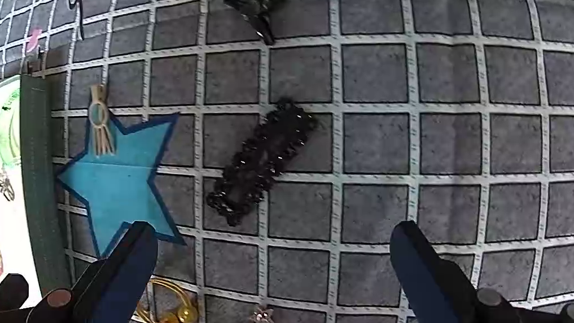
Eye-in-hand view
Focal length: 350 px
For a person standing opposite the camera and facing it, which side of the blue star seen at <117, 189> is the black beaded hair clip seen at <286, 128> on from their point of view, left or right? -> left
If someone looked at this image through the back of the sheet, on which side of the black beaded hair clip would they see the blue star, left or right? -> right
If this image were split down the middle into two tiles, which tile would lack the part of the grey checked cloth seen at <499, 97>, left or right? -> left
